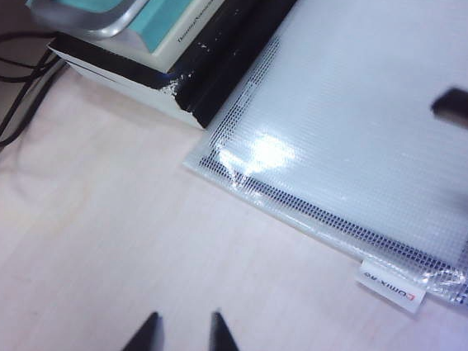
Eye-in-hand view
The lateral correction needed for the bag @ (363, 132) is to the right.
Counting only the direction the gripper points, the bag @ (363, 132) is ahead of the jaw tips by 21 cm.
